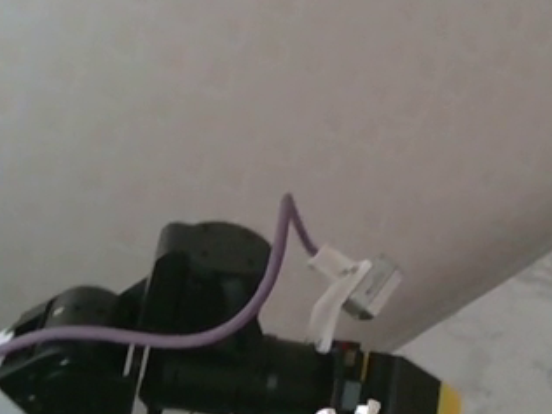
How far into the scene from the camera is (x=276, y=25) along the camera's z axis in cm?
74.0

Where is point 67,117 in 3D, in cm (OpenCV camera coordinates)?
(-20.6, -8.8, 70.9)

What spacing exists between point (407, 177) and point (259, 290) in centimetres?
50.9

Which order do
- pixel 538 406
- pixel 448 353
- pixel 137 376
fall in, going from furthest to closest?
pixel 448 353
pixel 538 406
pixel 137 376

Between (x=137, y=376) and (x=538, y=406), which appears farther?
(x=538, y=406)

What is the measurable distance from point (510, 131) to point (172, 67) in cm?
45.6

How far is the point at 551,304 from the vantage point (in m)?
0.838

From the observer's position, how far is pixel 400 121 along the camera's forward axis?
2.737 feet

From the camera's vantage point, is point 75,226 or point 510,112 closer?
point 75,226

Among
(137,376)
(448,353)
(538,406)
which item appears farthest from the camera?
(448,353)

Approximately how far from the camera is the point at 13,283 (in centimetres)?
75.6

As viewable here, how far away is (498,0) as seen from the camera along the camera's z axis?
817 mm

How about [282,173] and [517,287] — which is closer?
[282,173]

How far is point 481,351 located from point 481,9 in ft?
1.365

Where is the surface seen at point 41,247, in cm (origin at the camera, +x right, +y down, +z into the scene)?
(-24.6, 4.3, 75.1)

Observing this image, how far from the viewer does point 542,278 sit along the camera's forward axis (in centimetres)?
88.2

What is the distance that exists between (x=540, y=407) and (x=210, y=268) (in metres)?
0.490

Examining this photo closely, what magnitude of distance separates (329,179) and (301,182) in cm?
3.6

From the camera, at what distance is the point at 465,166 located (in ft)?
2.930

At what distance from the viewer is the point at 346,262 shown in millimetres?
486

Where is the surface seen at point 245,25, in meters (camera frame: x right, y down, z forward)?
(-0.030, -0.190, 0.730)

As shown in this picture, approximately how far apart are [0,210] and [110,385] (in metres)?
0.371

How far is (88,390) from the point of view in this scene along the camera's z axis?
0.415 meters
